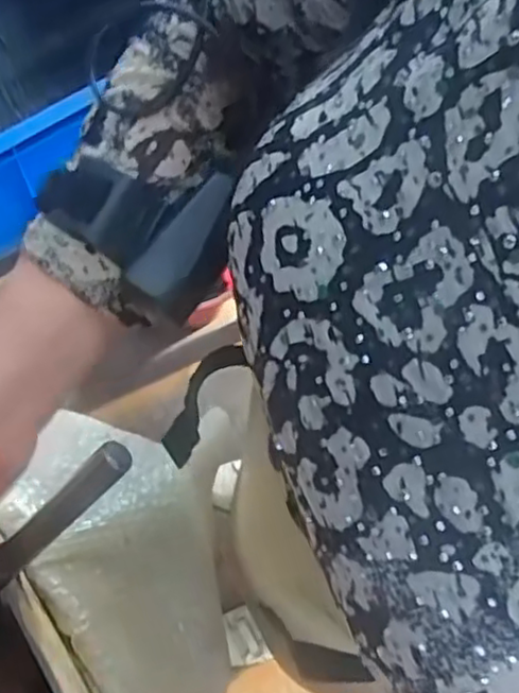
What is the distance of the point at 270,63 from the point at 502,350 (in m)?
0.19

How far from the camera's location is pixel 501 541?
18.9 cm

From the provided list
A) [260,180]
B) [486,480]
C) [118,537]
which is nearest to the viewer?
[486,480]

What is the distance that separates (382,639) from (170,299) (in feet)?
0.52

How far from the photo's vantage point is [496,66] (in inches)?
7.63

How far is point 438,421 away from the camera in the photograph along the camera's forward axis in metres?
0.20

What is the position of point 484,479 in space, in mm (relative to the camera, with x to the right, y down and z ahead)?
(59, 37, 194)

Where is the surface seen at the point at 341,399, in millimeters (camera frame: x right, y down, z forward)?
(24, 17, 219)

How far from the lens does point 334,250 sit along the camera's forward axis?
22.4 cm

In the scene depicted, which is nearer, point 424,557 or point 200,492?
point 424,557

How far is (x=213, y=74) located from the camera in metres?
0.32

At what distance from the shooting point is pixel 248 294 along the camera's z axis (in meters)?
0.25

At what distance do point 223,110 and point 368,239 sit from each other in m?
0.14

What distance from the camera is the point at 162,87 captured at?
0.32 meters

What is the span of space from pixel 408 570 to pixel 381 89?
0.463ft

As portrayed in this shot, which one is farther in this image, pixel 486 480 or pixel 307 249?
pixel 307 249

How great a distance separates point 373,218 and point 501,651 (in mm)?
126

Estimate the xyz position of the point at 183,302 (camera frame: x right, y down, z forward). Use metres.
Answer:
(-0.034, -0.017, 0.302)

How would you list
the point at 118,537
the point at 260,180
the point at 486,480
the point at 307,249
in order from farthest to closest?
the point at 118,537, the point at 260,180, the point at 307,249, the point at 486,480

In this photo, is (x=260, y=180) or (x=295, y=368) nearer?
(x=295, y=368)

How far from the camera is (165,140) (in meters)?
0.32

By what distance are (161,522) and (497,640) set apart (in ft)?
1.36

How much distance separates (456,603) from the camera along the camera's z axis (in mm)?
194
